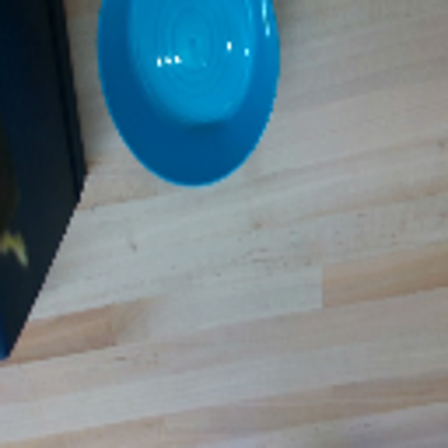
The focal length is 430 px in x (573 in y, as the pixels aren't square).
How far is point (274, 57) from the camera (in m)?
0.31
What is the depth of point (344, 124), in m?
0.34
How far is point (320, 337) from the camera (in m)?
0.40
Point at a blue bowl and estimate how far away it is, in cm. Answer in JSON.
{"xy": [187, 113], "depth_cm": 34.0}
